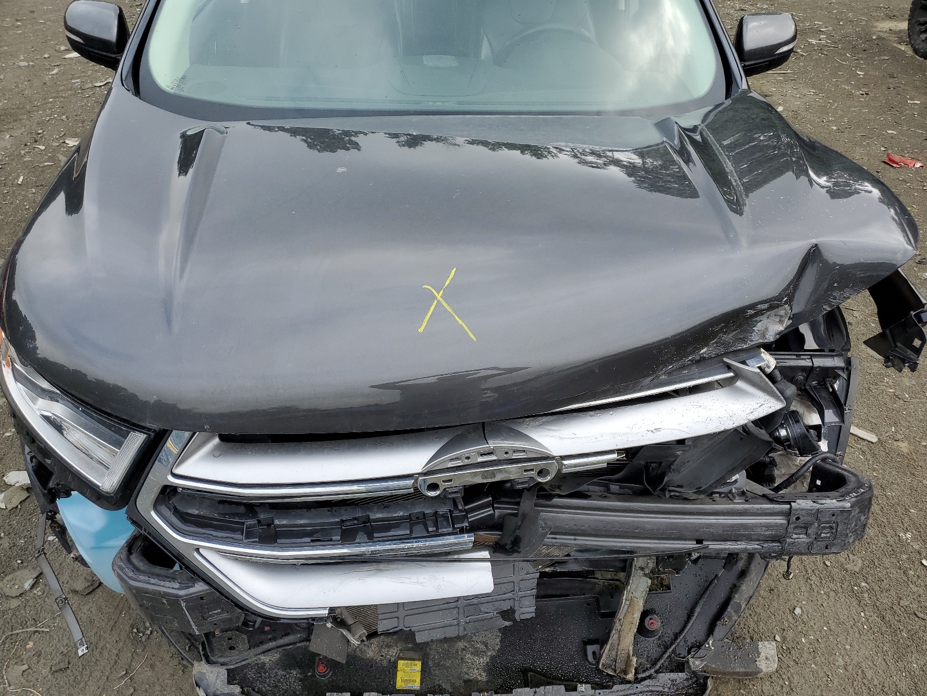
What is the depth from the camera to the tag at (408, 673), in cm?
144.4
